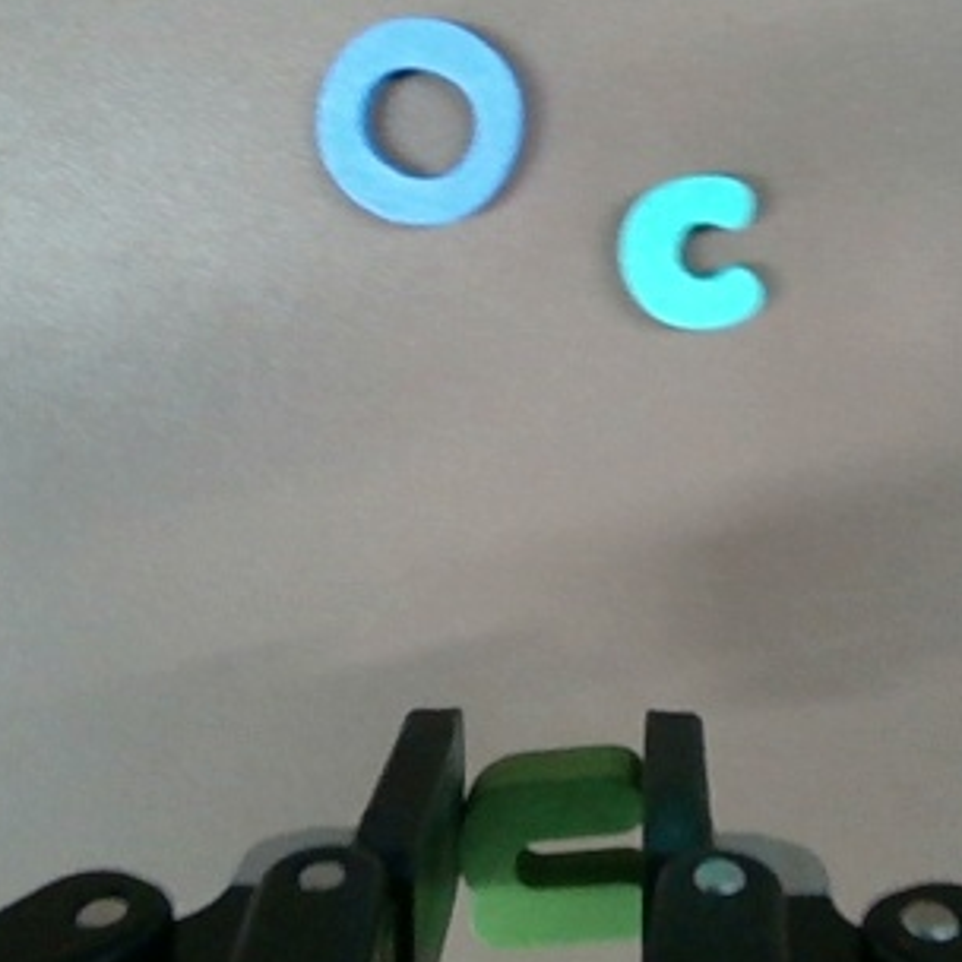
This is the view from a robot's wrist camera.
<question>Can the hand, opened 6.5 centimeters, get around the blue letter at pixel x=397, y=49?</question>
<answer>Yes.</answer>
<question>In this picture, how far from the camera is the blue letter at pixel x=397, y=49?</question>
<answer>I'd say 7.6 inches.</answer>
